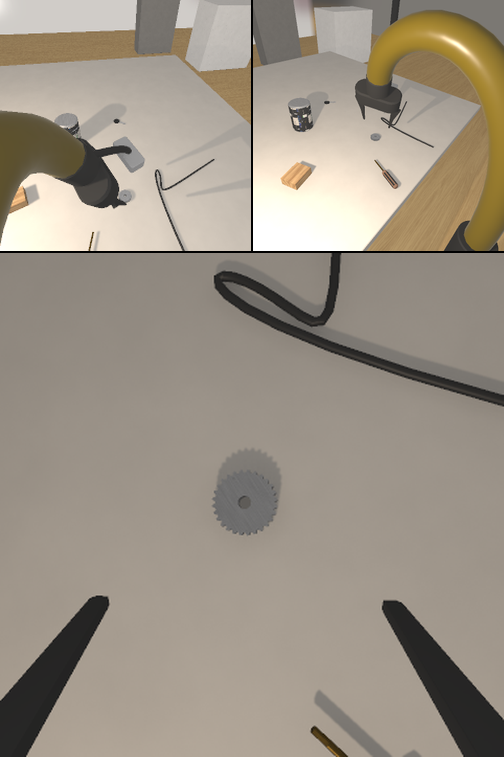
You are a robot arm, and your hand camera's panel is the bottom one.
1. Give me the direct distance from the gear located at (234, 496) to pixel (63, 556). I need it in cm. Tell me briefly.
The gear located at (234, 496) and pixel (63, 556) sit about 11.3 centimeters from each other.
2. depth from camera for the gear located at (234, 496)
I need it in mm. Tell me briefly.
The gear located at (234, 496) sits 202 millimeters from the camera.
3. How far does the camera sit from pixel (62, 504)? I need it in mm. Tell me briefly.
Relative to the camera, pixel (62, 504) sits at a depth of 219 millimeters.
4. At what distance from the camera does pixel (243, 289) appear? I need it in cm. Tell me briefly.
The camera is separated from pixel (243, 289) by 21.8 centimeters.
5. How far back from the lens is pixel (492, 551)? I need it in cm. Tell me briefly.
Measured from the camera, pixel (492, 551) is 19.6 centimeters away.
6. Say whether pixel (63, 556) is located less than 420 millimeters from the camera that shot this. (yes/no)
Yes
